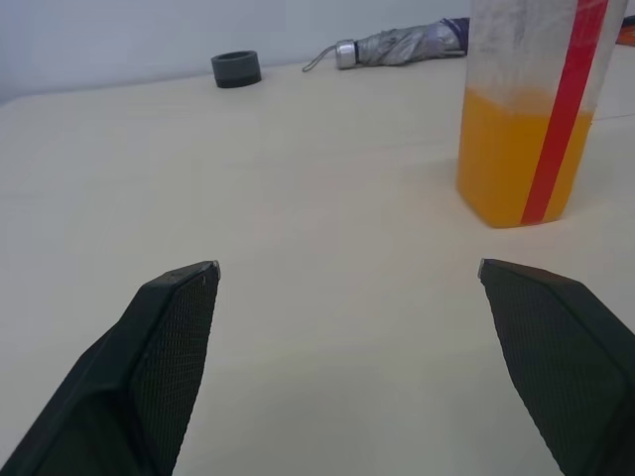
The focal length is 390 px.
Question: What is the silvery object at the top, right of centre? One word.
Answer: Umbrella

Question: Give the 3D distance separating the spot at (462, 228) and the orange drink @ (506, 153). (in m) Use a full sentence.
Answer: Going straight from the spot at (462, 228) to the orange drink @ (506, 153) covers 0.046 m.

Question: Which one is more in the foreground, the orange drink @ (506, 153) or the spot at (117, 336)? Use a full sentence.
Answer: Of the orange drink @ (506, 153) and the spot at (117, 336), the one in front from the camera's view is the spot at (117, 336).

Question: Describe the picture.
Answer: A gripper's two dark jaws reach over a pale tabletop with a few objects on it, seen from a camera on the gripper.

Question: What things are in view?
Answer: A clear container of orange liquid with a red stripe, a folded umbrella, a short dark cylindrical object, a pale table and two dark gripper jaws.

